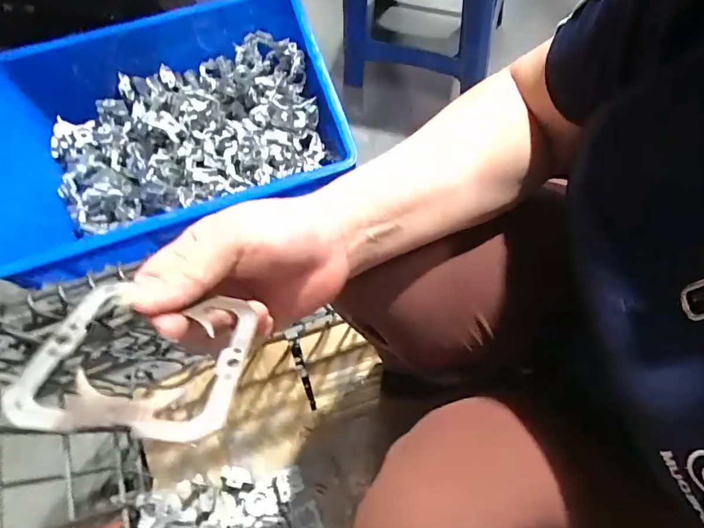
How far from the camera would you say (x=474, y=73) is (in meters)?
0.930

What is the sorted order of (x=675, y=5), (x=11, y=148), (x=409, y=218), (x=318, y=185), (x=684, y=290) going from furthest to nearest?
(x=11, y=148), (x=318, y=185), (x=409, y=218), (x=684, y=290), (x=675, y=5)

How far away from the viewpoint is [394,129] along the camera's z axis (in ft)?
3.801

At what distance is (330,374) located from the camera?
708 millimetres

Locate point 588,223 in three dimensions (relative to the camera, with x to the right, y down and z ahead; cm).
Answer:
(14.5, -2.5, 25.7)

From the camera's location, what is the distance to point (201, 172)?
74.9 centimetres

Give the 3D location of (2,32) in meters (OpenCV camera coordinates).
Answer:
(-0.615, -0.415, 0.835)

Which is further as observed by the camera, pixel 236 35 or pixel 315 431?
pixel 236 35

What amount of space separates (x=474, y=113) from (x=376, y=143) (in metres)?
0.718

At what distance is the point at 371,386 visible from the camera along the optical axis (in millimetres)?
699

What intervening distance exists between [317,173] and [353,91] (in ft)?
1.518

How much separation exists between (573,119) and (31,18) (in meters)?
0.940

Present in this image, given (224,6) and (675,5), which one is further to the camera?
(224,6)

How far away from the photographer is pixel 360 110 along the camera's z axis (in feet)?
3.548

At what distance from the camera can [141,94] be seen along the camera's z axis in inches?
32.20

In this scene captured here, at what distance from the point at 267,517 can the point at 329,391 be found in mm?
175

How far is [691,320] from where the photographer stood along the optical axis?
200mm

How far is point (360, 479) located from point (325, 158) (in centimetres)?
49.0

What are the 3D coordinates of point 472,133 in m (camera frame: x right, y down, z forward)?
(0.086, -0.093, 0.301)

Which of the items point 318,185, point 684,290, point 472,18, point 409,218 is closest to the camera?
point 684,290

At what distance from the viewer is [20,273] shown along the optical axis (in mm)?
661

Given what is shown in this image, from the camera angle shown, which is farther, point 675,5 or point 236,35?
point 236,35

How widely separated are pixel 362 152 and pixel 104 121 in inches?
19.68
